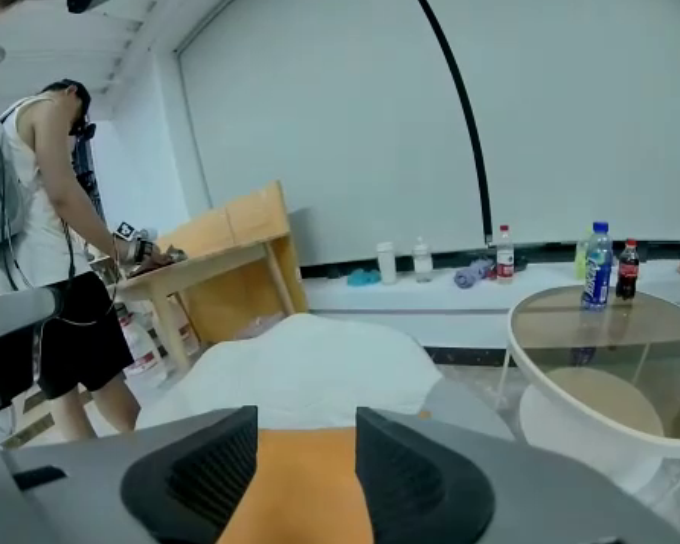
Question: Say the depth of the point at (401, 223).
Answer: About 111.8 cm.

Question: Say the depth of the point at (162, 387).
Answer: About 109.1 cm.

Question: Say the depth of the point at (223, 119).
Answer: About 131.0 cm.

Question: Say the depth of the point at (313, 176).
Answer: About 121.9 cm.

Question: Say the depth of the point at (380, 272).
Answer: About 113.1 cm.

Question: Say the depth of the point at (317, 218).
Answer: About 128.4 cm.

